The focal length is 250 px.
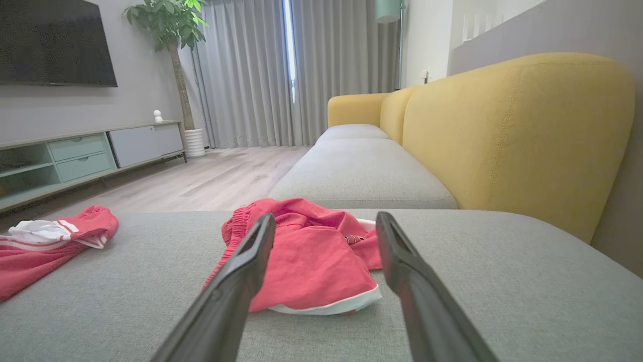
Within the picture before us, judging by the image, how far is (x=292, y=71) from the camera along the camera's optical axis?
3.54m

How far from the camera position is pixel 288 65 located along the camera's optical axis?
3.52m

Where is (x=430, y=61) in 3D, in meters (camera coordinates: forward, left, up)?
(1.987, -0.888, 1.143)

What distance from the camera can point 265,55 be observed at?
11.469ft

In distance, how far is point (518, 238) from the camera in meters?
0.38

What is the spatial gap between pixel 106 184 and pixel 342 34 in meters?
3.26

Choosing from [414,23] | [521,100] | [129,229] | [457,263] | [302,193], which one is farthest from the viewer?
[414,23]

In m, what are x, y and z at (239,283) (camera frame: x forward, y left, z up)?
(0.074, 0.025, -0.025)

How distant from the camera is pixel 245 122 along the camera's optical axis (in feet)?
12.65

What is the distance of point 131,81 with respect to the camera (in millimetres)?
2626

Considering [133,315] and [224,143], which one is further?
[224,143]

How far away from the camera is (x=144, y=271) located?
0.33 metres

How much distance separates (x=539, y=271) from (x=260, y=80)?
3.98 metres

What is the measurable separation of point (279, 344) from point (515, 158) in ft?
2.05

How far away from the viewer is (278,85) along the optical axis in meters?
3.62

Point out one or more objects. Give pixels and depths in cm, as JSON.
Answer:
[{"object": "low cabinet", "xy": [90, 155], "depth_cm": 187.8}]

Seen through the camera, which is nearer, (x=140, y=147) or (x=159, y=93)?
(x=140, y=147)

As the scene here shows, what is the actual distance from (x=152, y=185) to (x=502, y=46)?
2.61 meters
